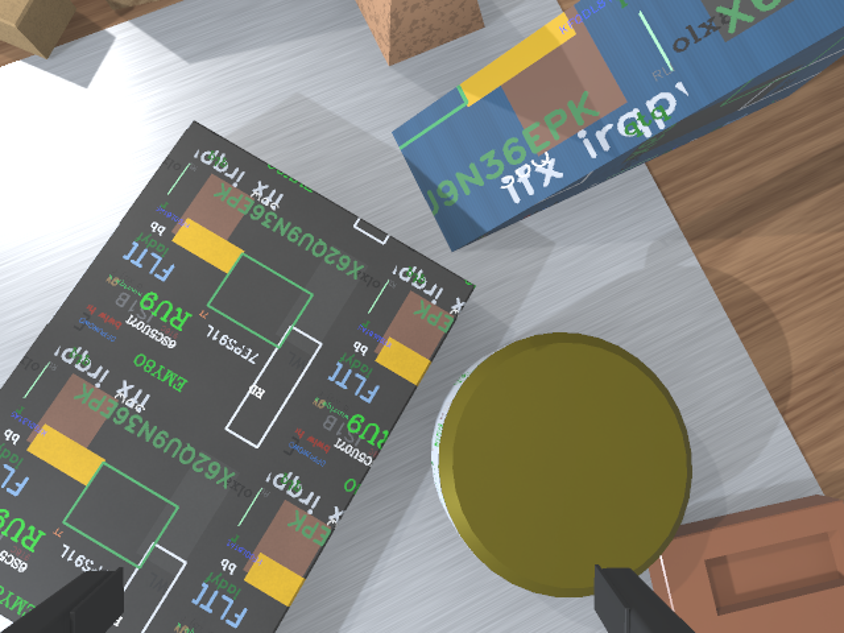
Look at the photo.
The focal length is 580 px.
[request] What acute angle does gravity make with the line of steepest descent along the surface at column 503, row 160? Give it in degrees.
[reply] 61
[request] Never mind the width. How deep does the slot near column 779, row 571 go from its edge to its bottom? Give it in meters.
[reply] 0.006
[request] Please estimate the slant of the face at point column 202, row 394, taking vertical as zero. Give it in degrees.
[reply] 90
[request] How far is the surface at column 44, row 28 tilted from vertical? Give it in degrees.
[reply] 0
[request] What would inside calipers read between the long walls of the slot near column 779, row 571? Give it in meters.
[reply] 0.019
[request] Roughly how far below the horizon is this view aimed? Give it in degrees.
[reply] 81
